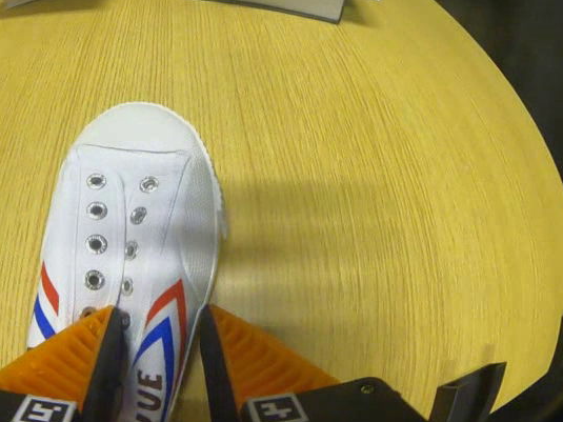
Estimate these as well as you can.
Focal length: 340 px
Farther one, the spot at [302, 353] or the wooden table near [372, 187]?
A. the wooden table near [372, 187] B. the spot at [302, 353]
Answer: A.
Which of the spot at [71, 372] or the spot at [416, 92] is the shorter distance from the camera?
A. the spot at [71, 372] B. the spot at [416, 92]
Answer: A.
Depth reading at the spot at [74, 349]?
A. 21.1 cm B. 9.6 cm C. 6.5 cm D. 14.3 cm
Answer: B.
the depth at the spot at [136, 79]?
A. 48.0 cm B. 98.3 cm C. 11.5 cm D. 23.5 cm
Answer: D.
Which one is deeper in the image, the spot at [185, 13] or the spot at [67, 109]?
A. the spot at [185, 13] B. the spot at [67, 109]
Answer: A.
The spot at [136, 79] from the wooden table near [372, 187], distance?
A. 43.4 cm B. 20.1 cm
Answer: B.
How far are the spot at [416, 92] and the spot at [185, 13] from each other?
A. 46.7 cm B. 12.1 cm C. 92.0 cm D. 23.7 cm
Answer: D.
